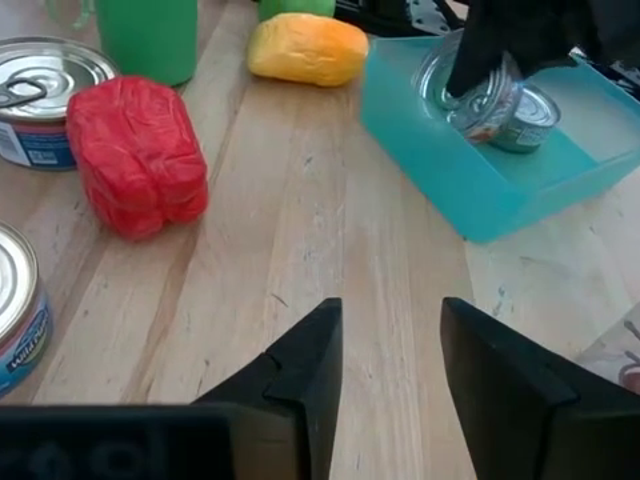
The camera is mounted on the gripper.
How far off is the surface at (x=44, y=142) from the surface at (x=259, y=64)?
About 0.182 m.
How far off is the surface at (x=524, y=436) from the surface at (x=126, y=274)?
About 0.235 m.
How far off is the surface at (x=492, y=455) from the surface at (x=371, y=440)?
About 0.161 m.
Depth estimate for the surface at (x=215, y=22), please.
Approximately 0.445 m.
Less than 0.093 m between the lens and the surface at (x=492, y=455)?
Yes.
What depth would a depth sensor at the camera report for the surface at (x=44, y=142)?
The camera is 0.265 m from the surface at (x=44, y=142).
I want the one farther from the camera, the surface at (x=371, y=440) or the surface at (x=259, y=64).
The surface at (x=259, y=64), it's more distant.
closest to cam between the surface at (x=126, y=274) and the surface at (x=524, y=436)?
The surface at (x=524, y=436), I think.
